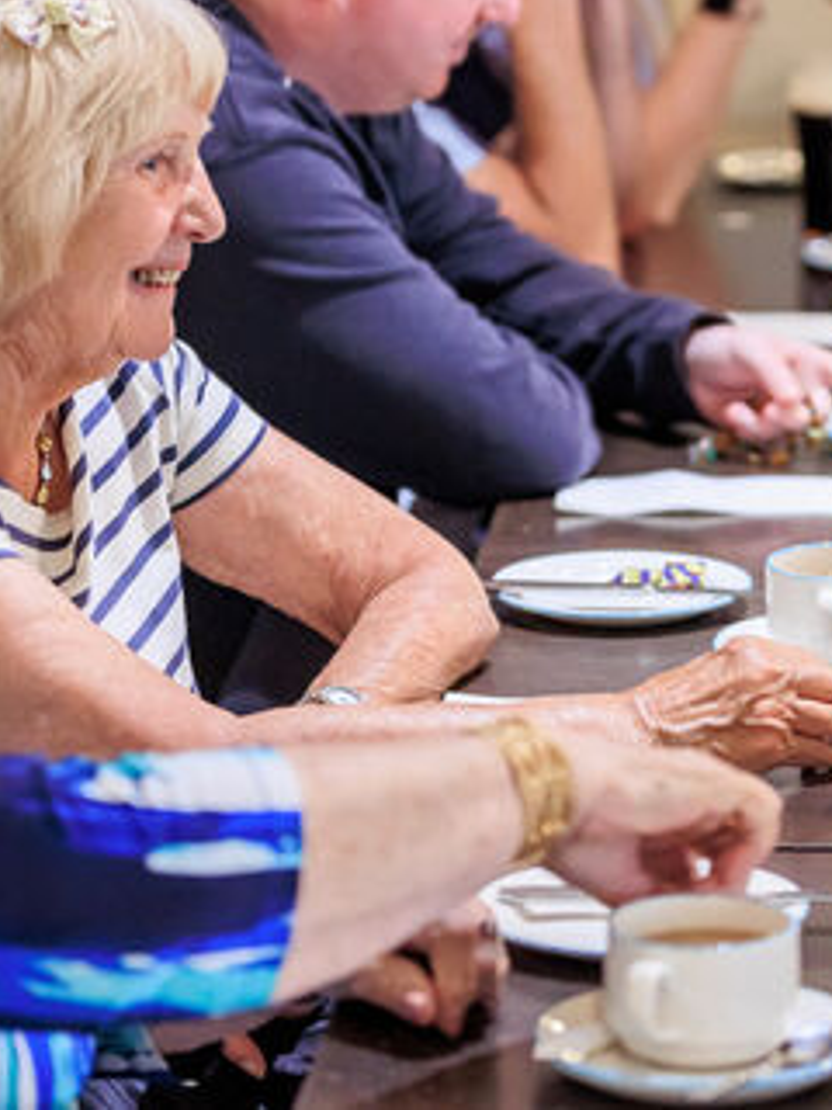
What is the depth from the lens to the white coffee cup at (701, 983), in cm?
135.7
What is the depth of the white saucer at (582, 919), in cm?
153.7
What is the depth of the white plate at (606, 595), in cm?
220.5
